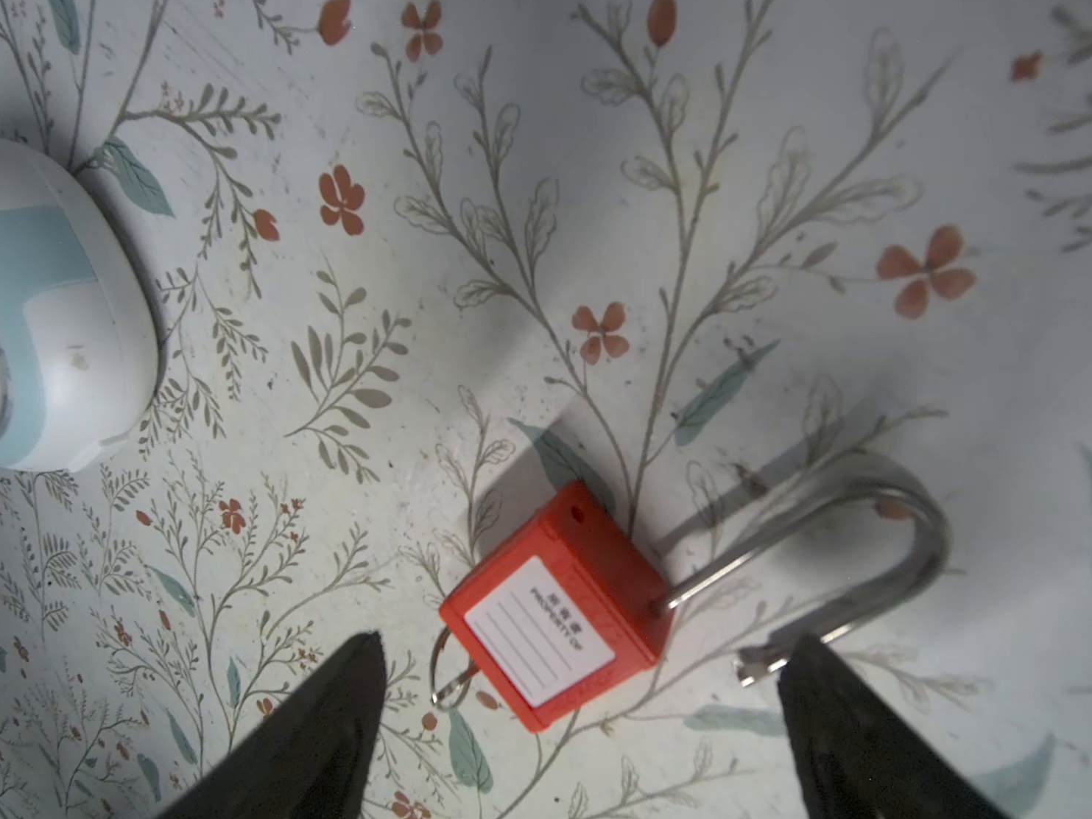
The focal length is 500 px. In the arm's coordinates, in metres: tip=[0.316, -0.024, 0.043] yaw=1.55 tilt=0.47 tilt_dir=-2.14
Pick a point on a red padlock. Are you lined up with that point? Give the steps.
Red padlock: at (559, 613)
Going straight down, the gripper lands at: (605, 614)
Gap right in the picture ≈ -0.011 m
Gap up in the picture ≈ -0.003 m
Picture right, in the arm's axes = (cos(yaw), sin(yaw)) = (cos(1.55), sin(1.55)) = (0.021, 1.000)
Picture up, in the arm's axes = (-sin(yaw), cos(yaw)) = (-1.000, 0.021)
Move = gap right × picture right + gap up × picture up = -0.011 × (0.021, 1.000) + (-0.003) × (-1.000, 0.021) = (0.003, -0.011) m
New position = tip + move = (0.316, -0.024) + (0.003, -0.011) = (0.319, -0.035) m
Length of the move = √(0.003² + (-0.011)²) = 0.011 m
Lined up (within 0.02 m)? 0.011 < 0.02, so yes
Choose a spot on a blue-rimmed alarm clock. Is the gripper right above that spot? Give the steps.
Blue-rimmed alarm clock: at (29, 322)
Going straight down, the gripper lands at: (605, 614)
Gap right in the picture ≈ -0.174 m
Gap up in the picture ≈ 0.052 m
Picture right, in the arm's axes = (cos(yaw), sin(yaw)) = (cos(1.55), sin(1.55)) = (0.021, 1.000)
Picture up, in the arm's axes = (-sin(yaw), cos(yaw)) = (-1.000, 0.021)
Move = gap right × picture right + gap up × picture up = -0.174 × (0.021, 1.000) + 0.052 × (-1.000, 0.021) = (-0.056, -0.173) m
New position = tip + move = (0.316, -0.024) + (-0.056, -0.173) = (0.260, -0.197) m
Length of the move = √((-0.056)² + (-0.173)²) = 0.182 m
Lined up (within 0.02 m)? 0.182 ≥ 0.02, so no
